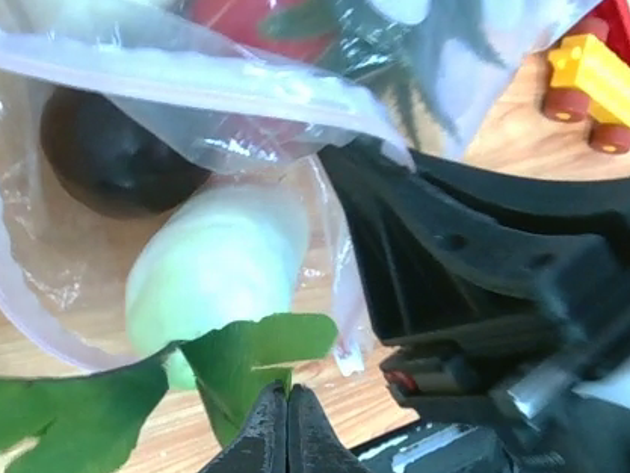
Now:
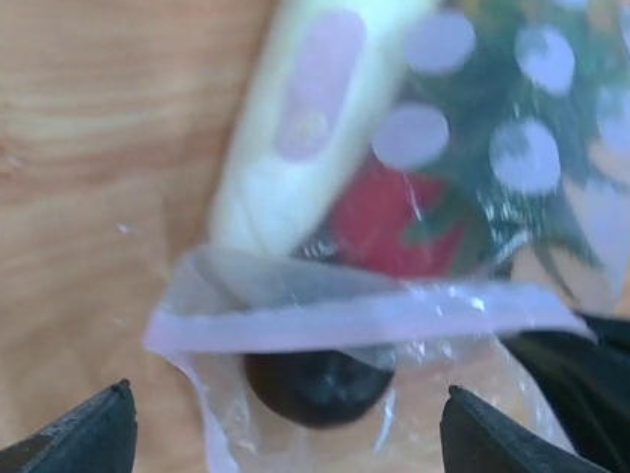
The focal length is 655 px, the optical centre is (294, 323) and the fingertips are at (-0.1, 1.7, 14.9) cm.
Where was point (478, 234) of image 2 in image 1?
[334, 47]
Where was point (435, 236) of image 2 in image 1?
[293, 38]
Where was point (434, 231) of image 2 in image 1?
[292, 33]
